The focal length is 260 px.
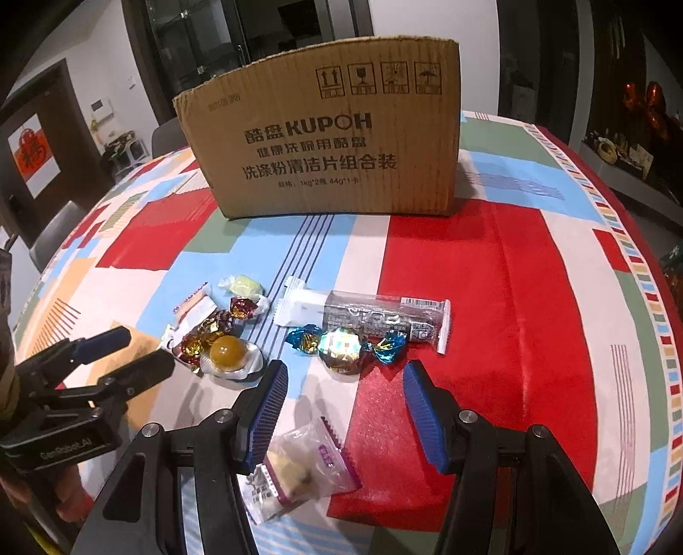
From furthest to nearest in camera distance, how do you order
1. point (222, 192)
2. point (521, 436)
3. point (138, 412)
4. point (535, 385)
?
point (222, 192)
point (138, 412)
point (535, 385)
point (521, 436)

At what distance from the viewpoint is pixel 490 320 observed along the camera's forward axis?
0.491ft

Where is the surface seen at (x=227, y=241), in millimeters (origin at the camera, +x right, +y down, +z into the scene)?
(-117, -52, 241)

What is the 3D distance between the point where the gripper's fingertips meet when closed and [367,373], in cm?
2.0

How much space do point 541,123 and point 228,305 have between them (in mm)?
3567

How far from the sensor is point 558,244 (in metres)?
0.178

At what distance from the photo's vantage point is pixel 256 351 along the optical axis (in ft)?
0.504

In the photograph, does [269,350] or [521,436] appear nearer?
[521,436]

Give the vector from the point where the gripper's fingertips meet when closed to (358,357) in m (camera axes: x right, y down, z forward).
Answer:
(0.006, -0.003, 0.006)

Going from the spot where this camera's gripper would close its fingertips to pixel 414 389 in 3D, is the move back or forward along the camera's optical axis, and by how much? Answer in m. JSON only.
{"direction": "back", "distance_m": 0.027}

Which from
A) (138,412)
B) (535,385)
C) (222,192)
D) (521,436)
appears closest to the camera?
(521,436)

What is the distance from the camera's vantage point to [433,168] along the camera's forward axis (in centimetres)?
17.6

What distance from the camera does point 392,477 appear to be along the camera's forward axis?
0.106 metres

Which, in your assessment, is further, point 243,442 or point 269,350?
point 269,350

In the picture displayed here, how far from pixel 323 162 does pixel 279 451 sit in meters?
0.201

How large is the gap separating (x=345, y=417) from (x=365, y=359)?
3.6 cm

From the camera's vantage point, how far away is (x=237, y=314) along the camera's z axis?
0.168m

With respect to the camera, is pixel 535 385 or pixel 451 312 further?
pixel 451 312

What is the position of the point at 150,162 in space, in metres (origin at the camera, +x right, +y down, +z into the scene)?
(-0.754, -0.510, 0.713)

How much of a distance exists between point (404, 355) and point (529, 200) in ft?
0.743

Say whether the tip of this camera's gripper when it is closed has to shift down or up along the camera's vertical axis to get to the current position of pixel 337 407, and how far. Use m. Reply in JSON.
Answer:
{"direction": "down", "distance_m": 0.025}

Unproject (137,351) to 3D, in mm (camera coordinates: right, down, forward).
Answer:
(-183, 50, 175)

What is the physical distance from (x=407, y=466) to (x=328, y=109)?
224 millimetres

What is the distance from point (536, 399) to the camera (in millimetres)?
113

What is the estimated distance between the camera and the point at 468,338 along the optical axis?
145 millimetres

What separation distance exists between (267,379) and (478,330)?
124mm

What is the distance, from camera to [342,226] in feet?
0.736
